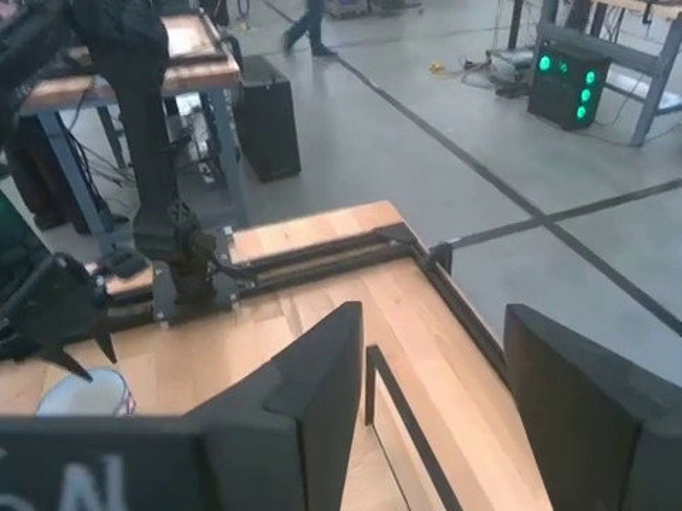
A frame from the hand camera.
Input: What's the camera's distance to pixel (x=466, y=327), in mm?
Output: 681 millimeters
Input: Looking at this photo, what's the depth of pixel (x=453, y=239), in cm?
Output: 226.5 centimeters
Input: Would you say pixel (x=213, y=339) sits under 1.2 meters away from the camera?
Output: yes
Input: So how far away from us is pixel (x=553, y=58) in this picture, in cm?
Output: 318.3 centimeters
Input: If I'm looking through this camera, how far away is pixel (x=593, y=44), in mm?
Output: 3068 millimeters
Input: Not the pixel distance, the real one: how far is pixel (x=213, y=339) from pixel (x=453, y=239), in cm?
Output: 175.1 centimeters
